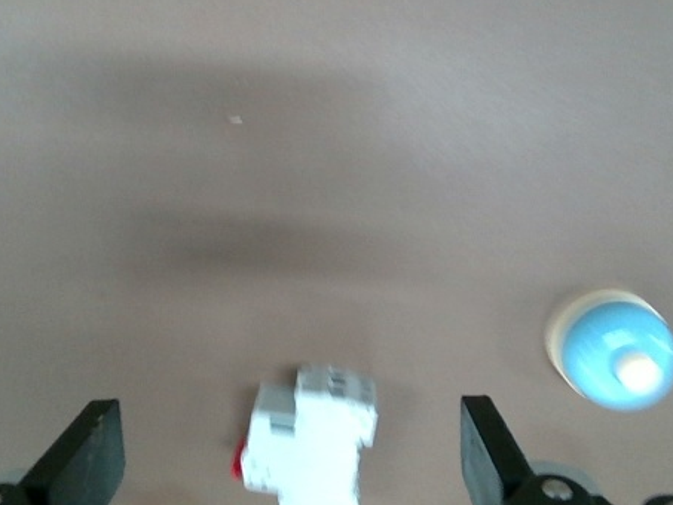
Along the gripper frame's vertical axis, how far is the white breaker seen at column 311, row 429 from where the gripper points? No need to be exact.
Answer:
down 8 cm
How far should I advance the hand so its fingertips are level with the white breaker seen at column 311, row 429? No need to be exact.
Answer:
about 14 cm
